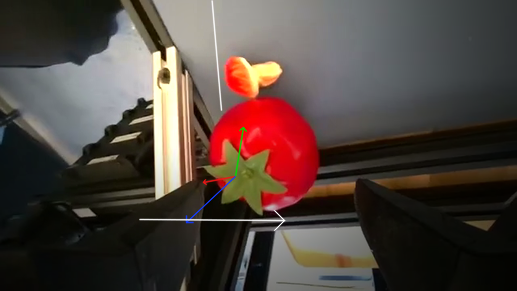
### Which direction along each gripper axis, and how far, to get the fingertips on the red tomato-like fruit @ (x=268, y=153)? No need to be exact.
1cm to the left, 0cm up and 4cm forward, gripper frame.

